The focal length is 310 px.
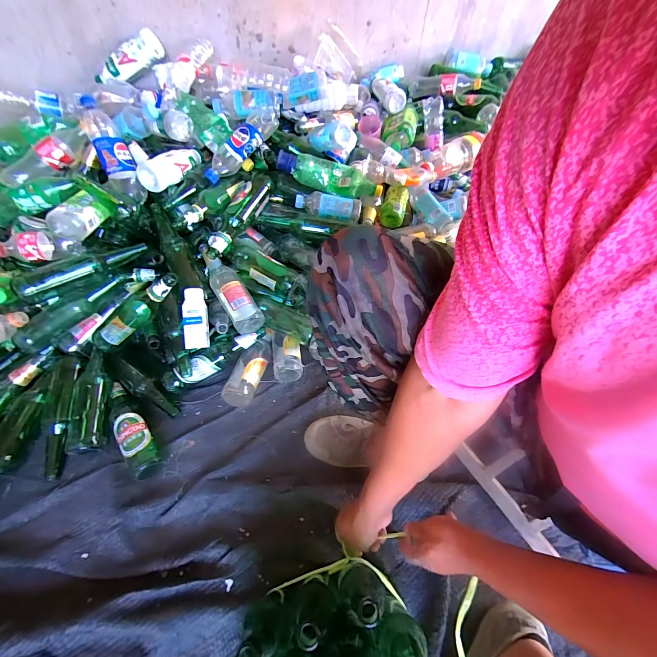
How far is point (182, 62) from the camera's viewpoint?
0.805 meters

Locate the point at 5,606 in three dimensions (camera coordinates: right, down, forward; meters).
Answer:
(-0.543, 0.467, 0.527)

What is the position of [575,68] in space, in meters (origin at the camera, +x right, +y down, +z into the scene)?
(0.112, -0.118, 0.142)

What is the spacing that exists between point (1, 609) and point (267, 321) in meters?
0.670

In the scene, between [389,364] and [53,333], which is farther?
[53,333]

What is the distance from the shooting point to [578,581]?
0.296 meters

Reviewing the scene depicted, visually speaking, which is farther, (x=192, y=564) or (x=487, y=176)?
(x=192, y=564)

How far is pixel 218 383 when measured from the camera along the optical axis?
789 mm

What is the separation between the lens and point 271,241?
0.847m

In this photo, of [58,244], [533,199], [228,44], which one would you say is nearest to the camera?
[533,199]

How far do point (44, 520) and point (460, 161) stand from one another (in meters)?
1.332

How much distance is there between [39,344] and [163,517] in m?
0.467

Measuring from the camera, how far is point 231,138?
2.515 ft

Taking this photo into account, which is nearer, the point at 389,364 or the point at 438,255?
the point at 438,255

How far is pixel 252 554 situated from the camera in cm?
58.5

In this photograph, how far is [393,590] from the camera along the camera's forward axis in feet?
1.811

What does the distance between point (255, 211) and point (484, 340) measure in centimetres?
71.4

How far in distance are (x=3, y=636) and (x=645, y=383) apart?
867 millimetres

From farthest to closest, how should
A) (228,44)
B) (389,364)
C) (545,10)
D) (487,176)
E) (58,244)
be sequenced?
1. (545,10)
2. (228,44)
3. (58,244)
4. (389,364)
5. (487,176)

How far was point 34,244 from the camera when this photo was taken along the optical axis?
65.6 centimetres

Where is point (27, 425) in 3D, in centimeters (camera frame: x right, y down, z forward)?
(-64.5, 20.9, 67.2)

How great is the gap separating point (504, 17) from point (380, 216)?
3.327 ft

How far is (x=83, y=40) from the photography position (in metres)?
0.794
